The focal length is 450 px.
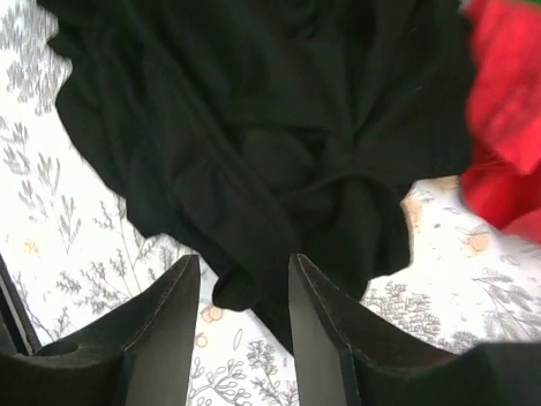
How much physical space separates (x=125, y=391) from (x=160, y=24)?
0.229 m

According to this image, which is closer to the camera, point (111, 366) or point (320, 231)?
point (111, 366)

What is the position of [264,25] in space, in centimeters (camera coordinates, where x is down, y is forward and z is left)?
(-9.0, 23.1, 0.3)

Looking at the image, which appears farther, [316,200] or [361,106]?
[361,106]

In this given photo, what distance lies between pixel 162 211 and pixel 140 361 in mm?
194

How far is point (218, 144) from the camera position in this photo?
23.9 centimetres

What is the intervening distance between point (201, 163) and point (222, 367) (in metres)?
0.132

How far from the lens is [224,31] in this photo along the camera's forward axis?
0.240m

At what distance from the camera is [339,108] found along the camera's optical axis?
0.812ft

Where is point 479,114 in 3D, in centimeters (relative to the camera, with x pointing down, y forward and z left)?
(-4.8, 25.3, -11.4)

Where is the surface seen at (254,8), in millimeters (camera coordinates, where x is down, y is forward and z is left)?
(-99, 230, 8)

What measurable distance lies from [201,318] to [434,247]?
0.151 m

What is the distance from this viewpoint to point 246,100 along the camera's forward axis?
0.244 metres

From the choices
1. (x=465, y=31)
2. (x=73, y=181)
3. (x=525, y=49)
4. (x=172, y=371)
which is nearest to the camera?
(x=172, y=371)

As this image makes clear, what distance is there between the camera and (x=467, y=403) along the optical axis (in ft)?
0.118

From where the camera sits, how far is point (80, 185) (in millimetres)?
293

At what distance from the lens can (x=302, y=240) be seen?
0.235 metres

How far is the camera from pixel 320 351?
84mm

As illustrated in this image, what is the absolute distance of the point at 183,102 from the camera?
0.245m

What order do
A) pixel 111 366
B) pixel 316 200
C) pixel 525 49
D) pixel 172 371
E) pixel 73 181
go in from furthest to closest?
pixel 73 181 → pixel 525 49 → pixel 316 200 → pixel 172 371 → pixel 111 366

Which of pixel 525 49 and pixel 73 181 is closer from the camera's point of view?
pixel 525 49

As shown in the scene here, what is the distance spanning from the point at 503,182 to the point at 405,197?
54mm

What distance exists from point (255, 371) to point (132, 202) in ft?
0.424
